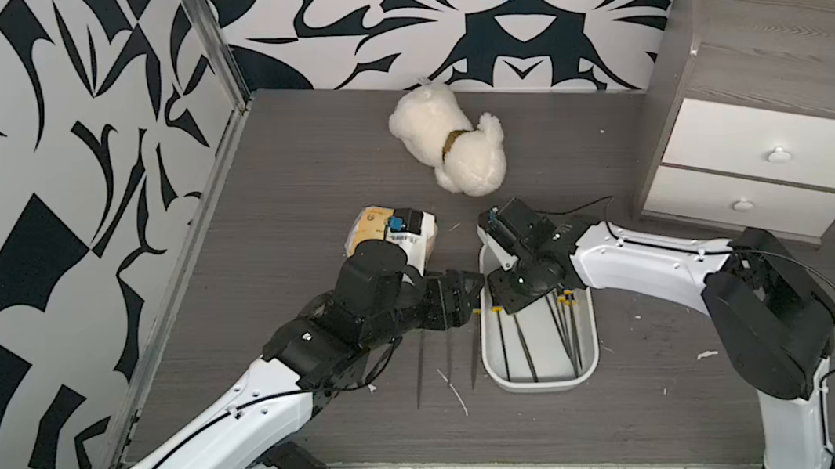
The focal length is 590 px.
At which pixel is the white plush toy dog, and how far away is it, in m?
(469, 159), 1.017 m
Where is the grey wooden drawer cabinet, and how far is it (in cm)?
(785, 77), 81.1 cm
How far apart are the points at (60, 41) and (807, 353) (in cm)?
92.5
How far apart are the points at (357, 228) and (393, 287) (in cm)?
38.5
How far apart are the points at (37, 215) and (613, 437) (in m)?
0.791
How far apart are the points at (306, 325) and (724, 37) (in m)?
0.690
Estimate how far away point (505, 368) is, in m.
0.875
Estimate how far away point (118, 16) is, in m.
0.889
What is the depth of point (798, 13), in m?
0.910
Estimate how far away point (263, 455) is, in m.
0.522
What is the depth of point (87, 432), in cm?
81.5
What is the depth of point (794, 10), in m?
0.913
